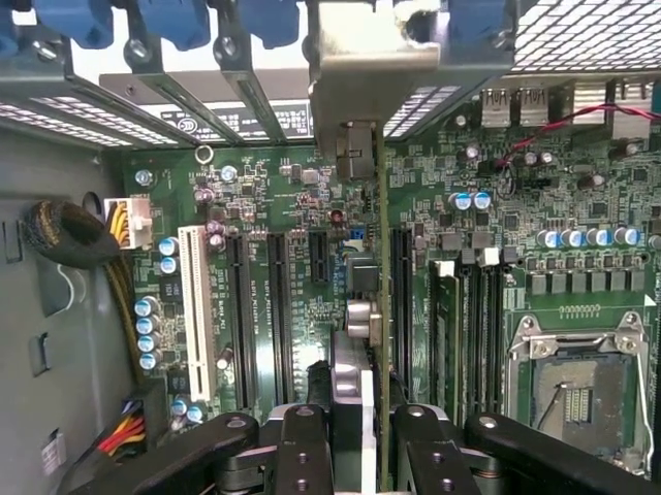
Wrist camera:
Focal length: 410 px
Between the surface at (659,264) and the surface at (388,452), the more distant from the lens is the surface at (659,264).
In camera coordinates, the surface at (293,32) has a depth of 3 inches.
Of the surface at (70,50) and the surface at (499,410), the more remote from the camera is the surface at (499,410).
